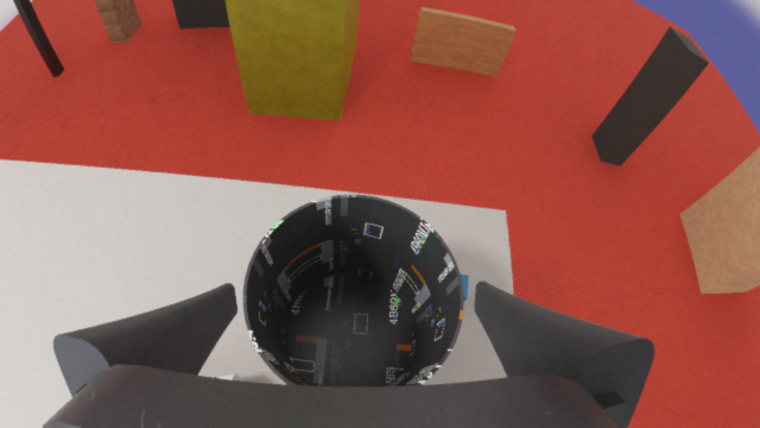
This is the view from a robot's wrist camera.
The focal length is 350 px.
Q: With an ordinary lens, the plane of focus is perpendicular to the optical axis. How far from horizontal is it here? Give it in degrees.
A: 30 degrees
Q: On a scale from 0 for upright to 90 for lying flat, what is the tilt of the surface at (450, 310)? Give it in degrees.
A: 0 degrees
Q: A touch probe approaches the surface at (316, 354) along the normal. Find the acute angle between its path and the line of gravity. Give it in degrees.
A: 0 degrees
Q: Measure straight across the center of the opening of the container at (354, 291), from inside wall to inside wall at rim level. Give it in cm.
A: 11.5 centimeters
